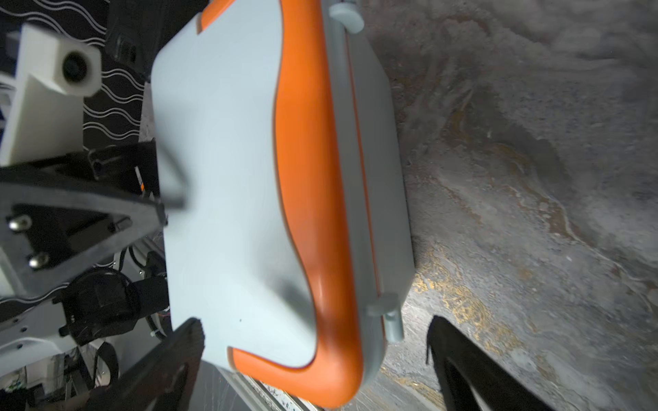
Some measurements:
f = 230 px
**Question:** What depth does the camera see point (538, 137) at?
(A) 16.2 inches
(B) 6.9 inches
(C) 10.6 inches
(D) 4.5 inches
**Answer:** B

**Question:** Pick the nearer of point (247, 291) and point (504, 394).
(A) point (504, 394)
(B) point (247, 291)
**Answer:** A

**Question:** Say how far point (498, 114) is from point (197, 77).
(A) 8.9 inches
(B) 15.9 inches
**Answer:** A

**Question:** Depth of point (197, 77) from the viewer?
(A) 5.4 inches
(B) 15.8 inches
(C) 9.2 inches
**Answer:** A

**Question:** how far past point (365, 357) is point (498, 114), depth-wise
(A) 6.2 inches
(B) 3.4 inches
**Answer:** B

